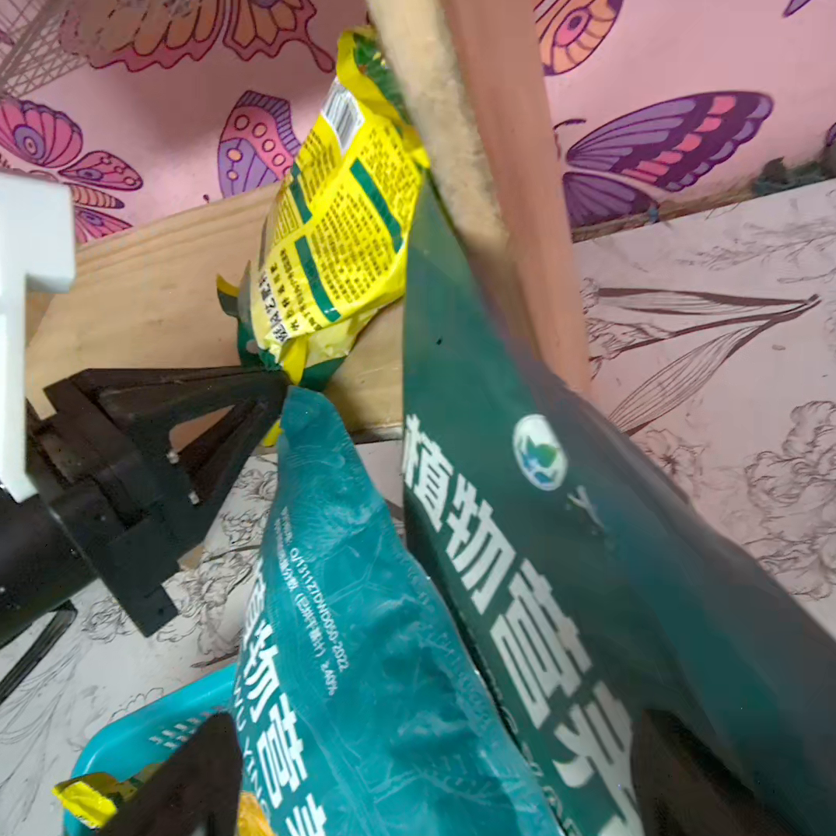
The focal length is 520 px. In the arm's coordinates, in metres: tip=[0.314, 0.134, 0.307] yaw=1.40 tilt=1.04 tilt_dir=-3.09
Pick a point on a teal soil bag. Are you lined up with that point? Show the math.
Teal soil bag: pixel (390, 782)
Going straight down, the gripper lands at: (520, 755)
Gap right in the picture ≈ -0.042 m
Gap up in the picture ≈ -0.006 m
Picture right, in the arm's axes = (cos(yaw), sin(yaw)) = (cos(1.40), sin(1.40)) = (0.170, 0.985)
Picture up, in the arm's axes = (-sin(yaw), cos(yaw)) = (-0.985, 0.170)
Move = gap right × picture right + gap up × picture up = -0.042 × (0.170, 0.985) + (-0.006) × (-0.985, 0.170) = (-0.001, -0.042) m
Goal = tip + move = (0.314, 0.134) + (-0.001, -0.042) = (0.313, 0.092) m
Distance to move = √((-0.001)² + (-0.042)²) = 0.042 m
Lined up (within 0.02 m)? 0.042 ≥ 0.02, so no
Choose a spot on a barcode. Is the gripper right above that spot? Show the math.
Barcode: pixel (343, 118)
Going straight down, the gripper lands at: (520, 755)
Gap right in the picture ≈ -0.041 m
Gap up in the picture ≈ 0.203 m
Picture right, in the arm's axes = (cos(yaw), sin(yaw)) = (cos(1.40), sin(1.40)) = (0.170, 0.985)
Picture up, in the arm's axes = (-sin(yaw), cos(yaw)) = (-0.985, 0.170)
Move = gap right × picture right + gap up × picture up = -0.041 × (0.170, 0.985) + 0.203 × (-0.985, 0.170) = (-0.207, -0.006) m
Goal = tip + move = (0.314, 0.134) + (-0.207, -0.006) = (0.107, 0.128) m
Distance to move = √((-0.207)² + (-0.006)²) = 0.207 m
Lined up (within 0.02 m)? 0.207 ≥ 0.02, so no
